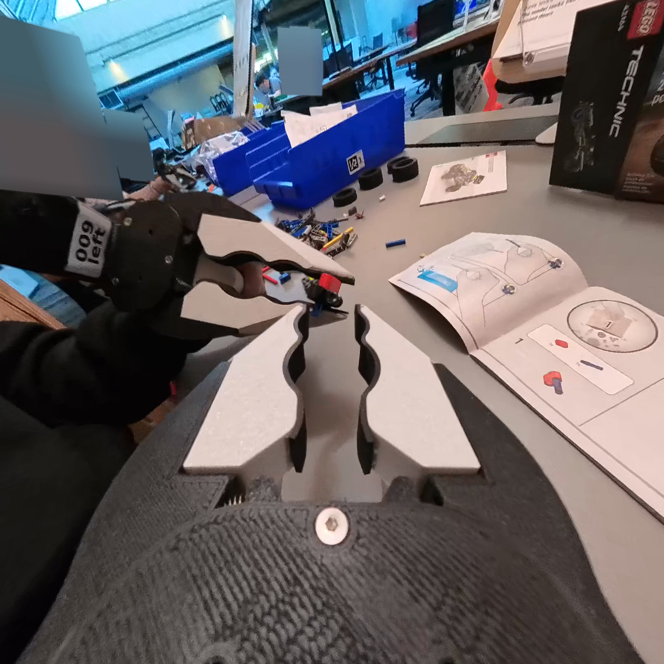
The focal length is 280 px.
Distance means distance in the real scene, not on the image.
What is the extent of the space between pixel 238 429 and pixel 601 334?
0.733 feet

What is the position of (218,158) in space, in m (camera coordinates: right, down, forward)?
(-0.316, -0.484, 0.778)

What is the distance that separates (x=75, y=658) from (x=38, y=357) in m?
0.32

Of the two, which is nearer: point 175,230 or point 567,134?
point 175,230

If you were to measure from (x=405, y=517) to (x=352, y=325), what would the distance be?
0.22 meters

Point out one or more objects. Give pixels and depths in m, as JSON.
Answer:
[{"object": "small leaflet", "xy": [463, 177], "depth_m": 0.402}, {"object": "assembly", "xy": [326, 285], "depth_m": 0.149}, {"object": "open instruction booklet", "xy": [503, 305], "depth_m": 0.204}]

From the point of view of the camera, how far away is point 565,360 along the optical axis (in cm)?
17.4

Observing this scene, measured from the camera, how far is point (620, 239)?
230 millimetres

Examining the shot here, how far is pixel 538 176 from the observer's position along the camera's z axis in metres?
0.34

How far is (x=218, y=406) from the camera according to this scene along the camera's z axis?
77 mm

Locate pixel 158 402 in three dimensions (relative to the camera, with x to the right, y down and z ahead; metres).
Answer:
(-0.184, 0.075, 0.295)

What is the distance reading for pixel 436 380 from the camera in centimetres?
8.7

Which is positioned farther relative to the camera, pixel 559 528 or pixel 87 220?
pixel 87 220

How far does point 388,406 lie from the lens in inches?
3.05

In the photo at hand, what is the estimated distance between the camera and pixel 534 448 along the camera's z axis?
150 mm

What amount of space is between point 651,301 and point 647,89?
171 millimetres

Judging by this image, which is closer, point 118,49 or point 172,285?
point 172,285

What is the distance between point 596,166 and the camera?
0.879 ft
